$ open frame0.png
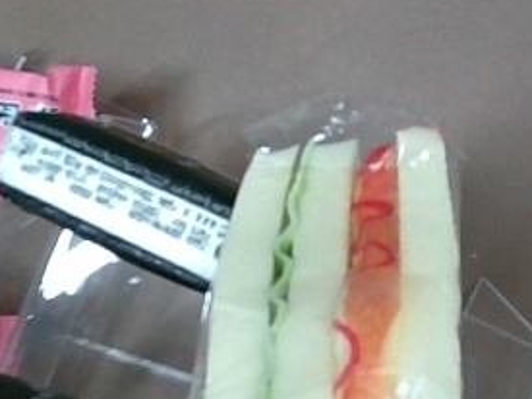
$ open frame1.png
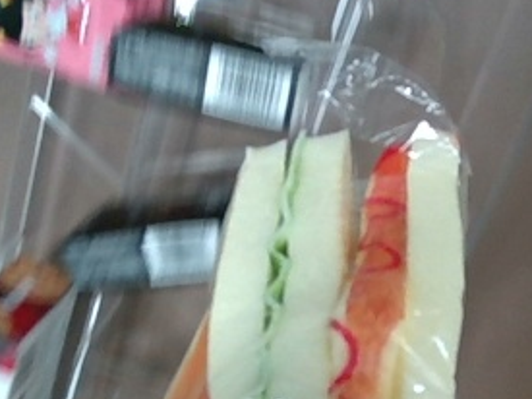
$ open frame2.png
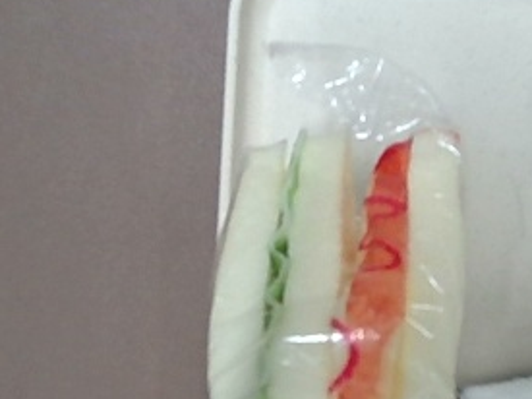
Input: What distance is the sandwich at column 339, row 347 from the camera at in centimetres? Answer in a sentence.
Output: The sandwich at column 339, row 347 sits 13.5 cm from the camera.
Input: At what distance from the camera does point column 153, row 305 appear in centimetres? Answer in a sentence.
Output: The picture puts point column 153, row 305 at a depth of 25.4 cm.
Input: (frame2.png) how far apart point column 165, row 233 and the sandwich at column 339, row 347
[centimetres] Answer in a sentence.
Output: Taking depth into account, point column 165, row 233 and the sandwich at column 339, row 347 are 12.4 cm apart.
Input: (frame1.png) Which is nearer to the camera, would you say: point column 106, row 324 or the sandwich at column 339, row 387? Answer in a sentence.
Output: From the camera's viewpoint, the closer of point column 106, row 324 and the sandwich at column 339, row 387 is the sandwich at column 339, row 387.
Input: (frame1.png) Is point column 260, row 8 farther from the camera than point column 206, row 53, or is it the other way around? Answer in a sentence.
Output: In terms of distance to the camera, between point column 260, row 8 and point column 206, row 53 the larger belongs to point column 260, row 8.
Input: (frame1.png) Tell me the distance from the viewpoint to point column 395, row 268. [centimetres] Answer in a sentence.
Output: In camera coordinates, point column 395, row 268 has a depth of 14.9 cm.
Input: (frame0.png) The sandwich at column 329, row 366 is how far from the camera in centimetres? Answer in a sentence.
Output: Measured from the camera, the sandwich at column 329, row 366 is 12.8 cm away.
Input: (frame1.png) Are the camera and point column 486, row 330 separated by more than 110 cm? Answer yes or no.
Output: no
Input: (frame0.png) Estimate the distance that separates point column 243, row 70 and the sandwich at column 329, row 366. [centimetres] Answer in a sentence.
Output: Measured point to point, point column 243, row 70 and the sandwich at column 329, row 366 are 23.4 cm apart.
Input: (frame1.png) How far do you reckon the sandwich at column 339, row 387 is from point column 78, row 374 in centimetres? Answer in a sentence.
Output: Measured point to point, the sandwich at column 339, row 387 and point column 78, row 374 are 40.8 cm apart.
